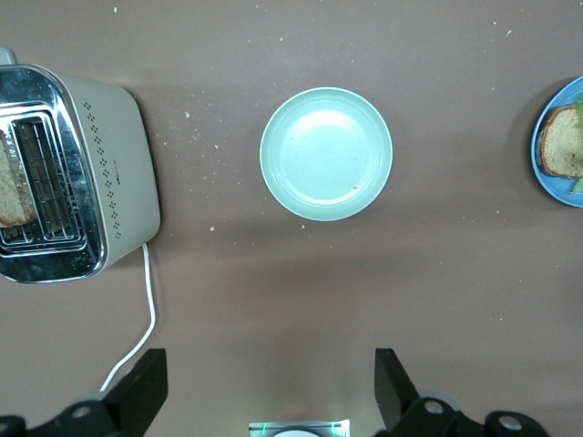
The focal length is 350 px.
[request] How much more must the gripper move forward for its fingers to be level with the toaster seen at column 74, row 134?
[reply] 23.2 cm in the pointing direction.
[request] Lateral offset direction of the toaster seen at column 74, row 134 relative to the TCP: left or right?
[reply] The answer is left.
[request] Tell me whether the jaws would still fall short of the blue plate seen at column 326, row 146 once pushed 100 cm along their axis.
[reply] no
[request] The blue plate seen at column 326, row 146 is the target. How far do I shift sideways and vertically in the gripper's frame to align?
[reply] You'd move 5.9 cm right and 14.5 cm up.
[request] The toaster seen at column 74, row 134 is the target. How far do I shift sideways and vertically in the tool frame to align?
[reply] Move the gripper 23.1 cm left and 13.9 cm up.
